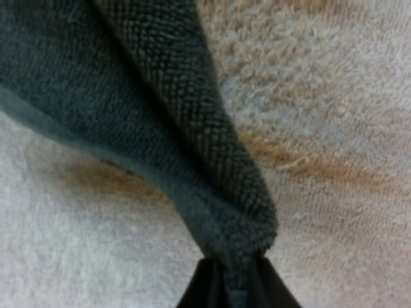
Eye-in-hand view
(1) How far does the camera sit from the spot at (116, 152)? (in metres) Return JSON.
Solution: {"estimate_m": 0.129}
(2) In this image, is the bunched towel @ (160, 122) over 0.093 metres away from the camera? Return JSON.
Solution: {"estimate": true}
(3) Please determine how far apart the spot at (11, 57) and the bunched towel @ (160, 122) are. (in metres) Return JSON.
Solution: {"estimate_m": 0.054}
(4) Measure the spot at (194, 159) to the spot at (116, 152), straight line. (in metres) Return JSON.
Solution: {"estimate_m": 0.027}
